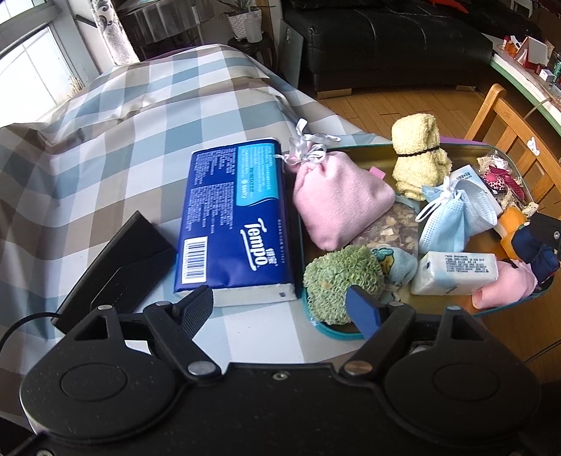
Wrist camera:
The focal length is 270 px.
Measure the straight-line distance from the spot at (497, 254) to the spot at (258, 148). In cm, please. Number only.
28.7
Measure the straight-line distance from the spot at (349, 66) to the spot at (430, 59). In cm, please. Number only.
38.6
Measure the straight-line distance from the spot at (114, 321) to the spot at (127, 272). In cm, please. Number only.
18.2
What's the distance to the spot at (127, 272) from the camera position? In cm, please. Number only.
23.1
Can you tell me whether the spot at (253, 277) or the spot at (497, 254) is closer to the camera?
spot at (253, 277)
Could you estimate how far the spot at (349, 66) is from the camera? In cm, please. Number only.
83.9
